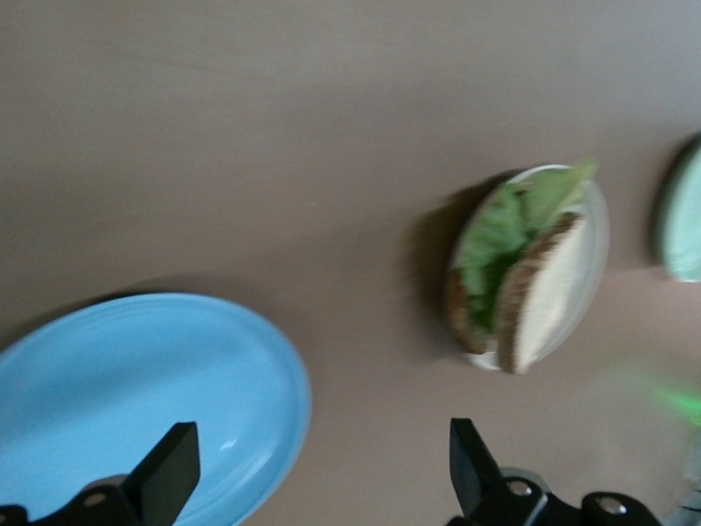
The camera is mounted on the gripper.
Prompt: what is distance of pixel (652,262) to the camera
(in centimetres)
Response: about 53.9 centimetres

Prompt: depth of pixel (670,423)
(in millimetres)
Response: about 725 millimetres

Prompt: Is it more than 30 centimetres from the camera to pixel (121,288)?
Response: no

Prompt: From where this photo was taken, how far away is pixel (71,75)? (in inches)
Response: about 8.4 inches

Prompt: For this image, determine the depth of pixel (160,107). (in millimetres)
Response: about 236 millimetres

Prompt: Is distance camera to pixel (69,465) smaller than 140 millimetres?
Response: no

